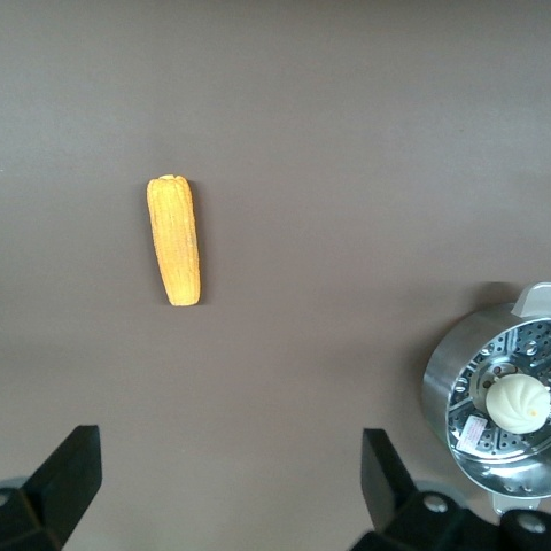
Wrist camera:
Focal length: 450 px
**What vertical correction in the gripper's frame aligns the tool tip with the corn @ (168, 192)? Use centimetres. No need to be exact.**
You'd move 12 centimetres up.

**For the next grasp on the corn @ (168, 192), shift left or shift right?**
Hmm, left.

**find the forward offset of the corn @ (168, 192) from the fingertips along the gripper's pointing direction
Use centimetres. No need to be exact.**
35 centimetres more.

